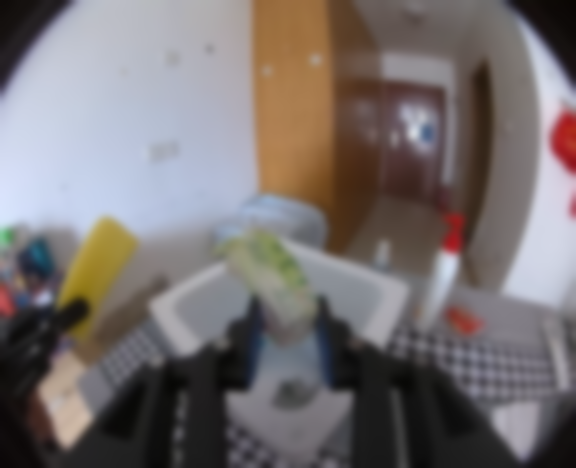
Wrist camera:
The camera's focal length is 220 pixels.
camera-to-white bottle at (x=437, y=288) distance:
0.265 meters
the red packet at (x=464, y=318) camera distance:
0.286 meters
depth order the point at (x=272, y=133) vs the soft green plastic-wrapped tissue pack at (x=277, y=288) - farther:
the point at (x=272, y=133)
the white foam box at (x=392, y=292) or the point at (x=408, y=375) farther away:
the white foam box at (x=392, y=292)
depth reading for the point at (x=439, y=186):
2.909 meters
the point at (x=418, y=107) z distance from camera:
2.506 meters
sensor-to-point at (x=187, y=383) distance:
0.064 meters
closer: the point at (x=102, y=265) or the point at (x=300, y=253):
the point at (x=102, y=265)
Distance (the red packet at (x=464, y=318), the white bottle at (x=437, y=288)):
0.122 meters
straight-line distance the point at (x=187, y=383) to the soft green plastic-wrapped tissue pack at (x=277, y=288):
0.064 meters
